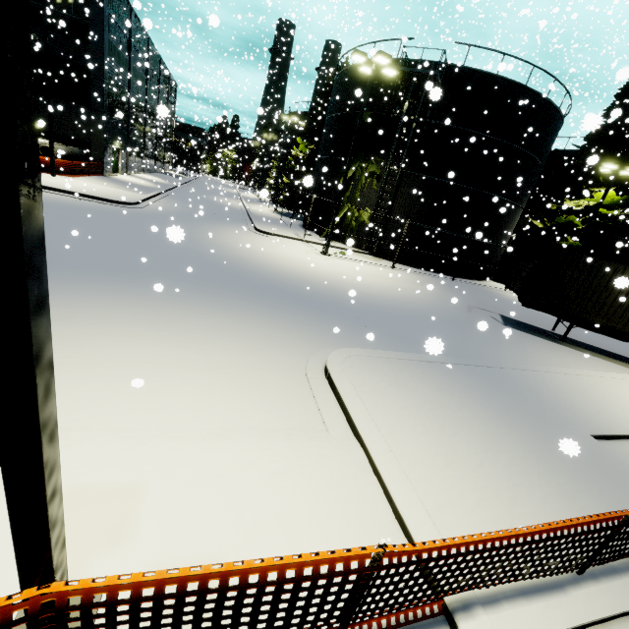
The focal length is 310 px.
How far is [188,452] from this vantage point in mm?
3988

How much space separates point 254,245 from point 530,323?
15.0m

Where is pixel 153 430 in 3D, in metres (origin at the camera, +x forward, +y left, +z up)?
(4.27, 2.18, -1.58)

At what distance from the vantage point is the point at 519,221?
28953 mm

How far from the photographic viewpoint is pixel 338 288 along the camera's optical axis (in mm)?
13391

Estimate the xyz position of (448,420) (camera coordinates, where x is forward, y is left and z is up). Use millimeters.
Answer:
(5828, -2486, -1958)

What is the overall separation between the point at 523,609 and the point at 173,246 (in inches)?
556

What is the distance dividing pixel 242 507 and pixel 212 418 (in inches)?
62.6

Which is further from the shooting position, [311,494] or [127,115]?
[127,115]

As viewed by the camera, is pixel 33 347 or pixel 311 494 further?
pixel 311 494

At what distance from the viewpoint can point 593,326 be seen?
13422 mm

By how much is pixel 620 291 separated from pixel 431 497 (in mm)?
13909

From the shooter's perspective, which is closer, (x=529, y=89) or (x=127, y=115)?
(x=529, y=89)

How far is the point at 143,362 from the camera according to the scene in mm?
5633

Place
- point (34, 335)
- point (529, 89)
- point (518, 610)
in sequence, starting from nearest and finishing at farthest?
point (34, 335)
point (518, 610)
point (529, 89)

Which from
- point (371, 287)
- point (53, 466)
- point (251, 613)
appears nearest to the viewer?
point (53, 466)

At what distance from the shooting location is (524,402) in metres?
7.24

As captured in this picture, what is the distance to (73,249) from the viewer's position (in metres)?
10.0

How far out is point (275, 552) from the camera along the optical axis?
3.17m

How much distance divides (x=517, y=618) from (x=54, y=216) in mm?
17513

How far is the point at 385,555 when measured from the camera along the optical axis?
2.34 m

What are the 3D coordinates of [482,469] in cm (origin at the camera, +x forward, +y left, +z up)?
(482, -257, -237)

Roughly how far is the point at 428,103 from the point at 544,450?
21.4 meters
